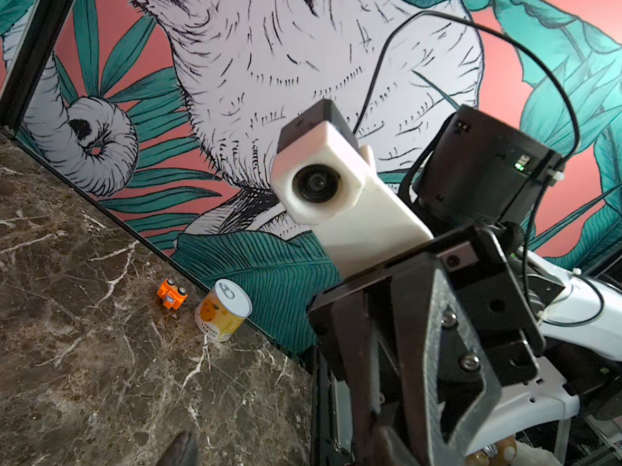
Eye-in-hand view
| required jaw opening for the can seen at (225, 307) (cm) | 9.2 |
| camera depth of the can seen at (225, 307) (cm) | 56.1 |
